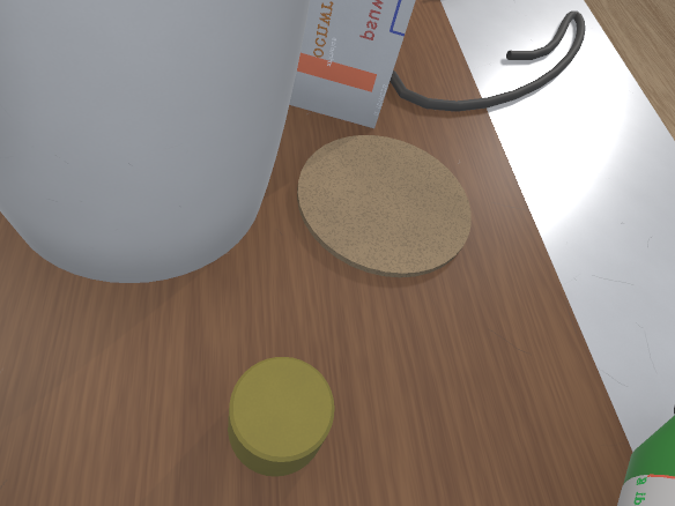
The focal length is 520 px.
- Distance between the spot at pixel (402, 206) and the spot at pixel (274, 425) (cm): 13.9
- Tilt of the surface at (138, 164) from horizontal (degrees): 87
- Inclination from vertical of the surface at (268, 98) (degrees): 2
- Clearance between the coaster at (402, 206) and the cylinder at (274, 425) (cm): 6.4
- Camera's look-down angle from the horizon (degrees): 54
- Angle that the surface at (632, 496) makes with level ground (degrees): 86
